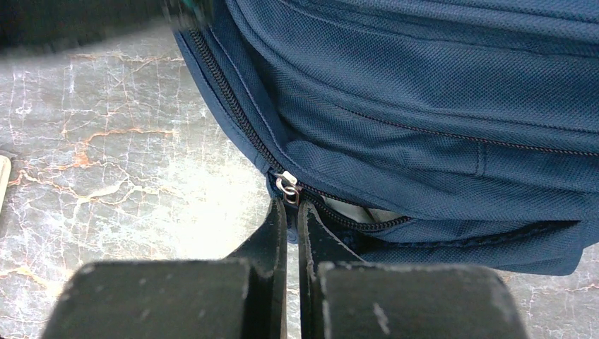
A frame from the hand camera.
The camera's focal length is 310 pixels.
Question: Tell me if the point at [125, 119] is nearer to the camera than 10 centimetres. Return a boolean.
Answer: False

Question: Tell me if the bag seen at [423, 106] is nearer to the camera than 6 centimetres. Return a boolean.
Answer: False

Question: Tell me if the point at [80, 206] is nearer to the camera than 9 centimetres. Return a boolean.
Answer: False

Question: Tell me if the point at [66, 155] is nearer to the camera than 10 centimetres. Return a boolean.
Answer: False

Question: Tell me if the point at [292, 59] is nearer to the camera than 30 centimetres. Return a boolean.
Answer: True

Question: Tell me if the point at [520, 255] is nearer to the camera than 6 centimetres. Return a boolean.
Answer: False

